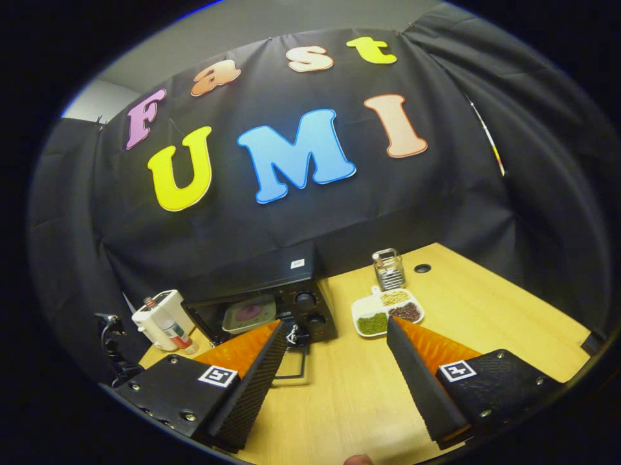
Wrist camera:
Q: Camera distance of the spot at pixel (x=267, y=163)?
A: 0.630 metres.
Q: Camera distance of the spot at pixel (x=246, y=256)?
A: 0.717 metres.
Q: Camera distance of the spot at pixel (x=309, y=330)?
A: 0.399 metres.
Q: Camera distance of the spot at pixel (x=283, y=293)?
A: 0.377 metres.
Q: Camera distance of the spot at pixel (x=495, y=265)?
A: 0.629 metres.
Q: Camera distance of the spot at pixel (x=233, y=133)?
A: 0.615 metres.
